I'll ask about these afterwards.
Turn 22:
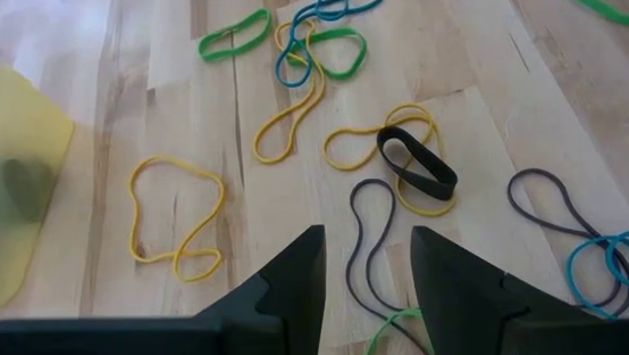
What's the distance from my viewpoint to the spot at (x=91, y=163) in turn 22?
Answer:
approximately 13 in
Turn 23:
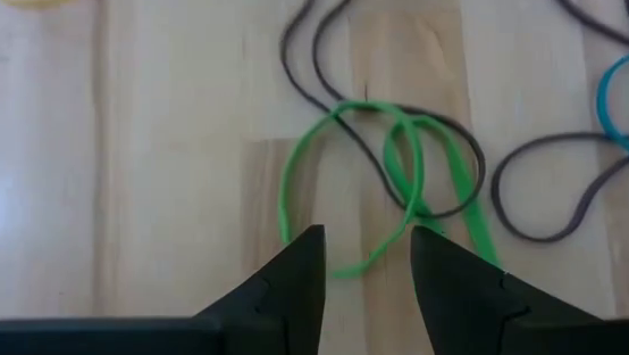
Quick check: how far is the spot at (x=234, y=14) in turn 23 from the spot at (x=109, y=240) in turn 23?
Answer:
approximately 4 in
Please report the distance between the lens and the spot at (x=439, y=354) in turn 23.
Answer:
approximately 3 in
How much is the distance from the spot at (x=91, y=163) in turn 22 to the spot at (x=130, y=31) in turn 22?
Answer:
approximately 6 in
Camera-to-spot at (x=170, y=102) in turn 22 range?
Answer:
approximately 13 in
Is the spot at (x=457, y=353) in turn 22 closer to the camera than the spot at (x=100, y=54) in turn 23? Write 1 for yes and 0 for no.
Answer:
1
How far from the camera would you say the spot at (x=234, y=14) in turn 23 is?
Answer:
approximately 6 in
